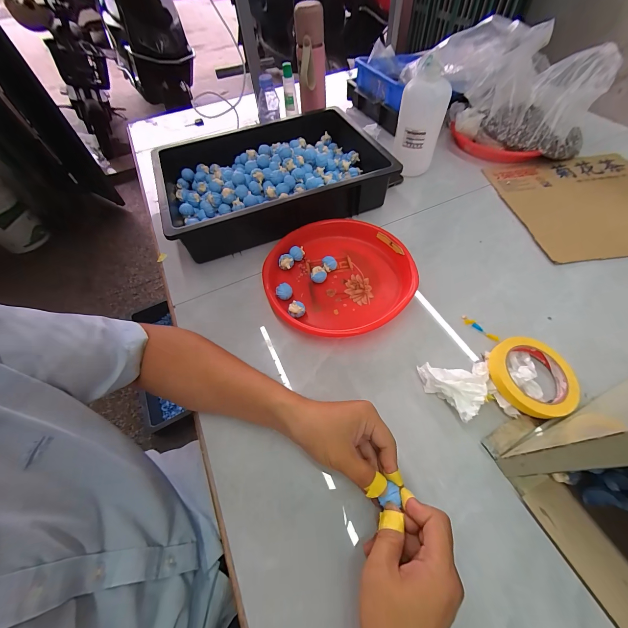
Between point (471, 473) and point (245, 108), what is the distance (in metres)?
1.270

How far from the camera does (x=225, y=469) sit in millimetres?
336

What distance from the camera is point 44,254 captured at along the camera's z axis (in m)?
1.611

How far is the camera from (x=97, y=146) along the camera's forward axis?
2.134 m

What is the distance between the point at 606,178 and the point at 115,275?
1967 mm

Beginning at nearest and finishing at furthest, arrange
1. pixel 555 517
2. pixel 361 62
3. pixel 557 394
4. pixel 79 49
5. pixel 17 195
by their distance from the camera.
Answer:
pixel 555 517, pixel 557 394, pixel 361 62, pixel 17 195, pixel 79 49

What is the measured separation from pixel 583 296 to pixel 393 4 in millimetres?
877

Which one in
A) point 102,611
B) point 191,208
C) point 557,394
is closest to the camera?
point 102,611

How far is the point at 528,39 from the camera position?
2.169ft

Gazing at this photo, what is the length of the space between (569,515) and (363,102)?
3.115ft

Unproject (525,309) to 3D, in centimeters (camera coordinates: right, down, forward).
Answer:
(33.7, -0.7, 44.2)

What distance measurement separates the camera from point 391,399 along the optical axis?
38.6 cm

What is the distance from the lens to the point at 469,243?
53.1cm

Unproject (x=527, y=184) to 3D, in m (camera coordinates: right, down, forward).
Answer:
(0.466, -0.283, 0.606)

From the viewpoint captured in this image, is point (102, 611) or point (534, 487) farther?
point (534, 487)

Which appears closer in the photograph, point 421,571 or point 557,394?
point 421,571

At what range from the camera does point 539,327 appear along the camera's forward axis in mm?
429

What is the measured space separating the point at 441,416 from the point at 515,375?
11.1 cm

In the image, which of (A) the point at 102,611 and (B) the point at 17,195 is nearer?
(A) the point at 102,611

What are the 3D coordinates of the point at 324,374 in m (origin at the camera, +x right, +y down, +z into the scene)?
(0.015, 0.089, 0.410)

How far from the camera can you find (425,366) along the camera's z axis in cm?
37.6

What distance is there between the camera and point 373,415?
1.004ft

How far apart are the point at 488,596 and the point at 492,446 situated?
5.56 inches
